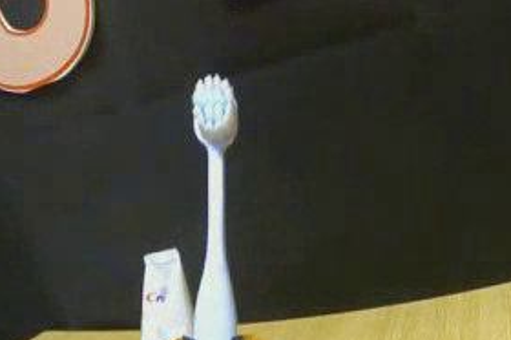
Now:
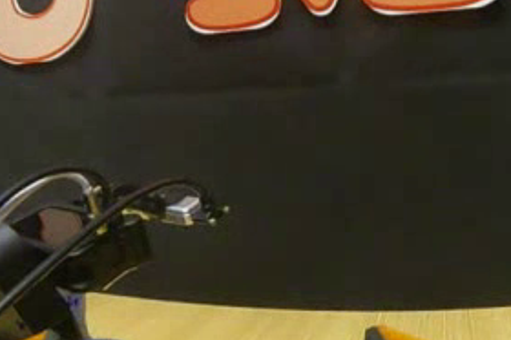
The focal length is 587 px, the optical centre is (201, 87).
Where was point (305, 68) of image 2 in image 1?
[372, 11]
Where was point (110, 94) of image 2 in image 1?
[143, 99]
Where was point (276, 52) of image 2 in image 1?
out of view
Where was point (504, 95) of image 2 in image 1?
out of view
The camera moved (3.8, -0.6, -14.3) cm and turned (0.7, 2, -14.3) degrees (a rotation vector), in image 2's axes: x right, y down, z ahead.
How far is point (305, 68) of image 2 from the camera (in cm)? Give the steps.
Match in image 1: (372, 11)
Lens distortion: too large to triangulate
Depth ≈ 63.0 cm
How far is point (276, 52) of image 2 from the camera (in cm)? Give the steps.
Match in image 1: out of view, so can't triangulate
Depth ≈ 64.4 cm
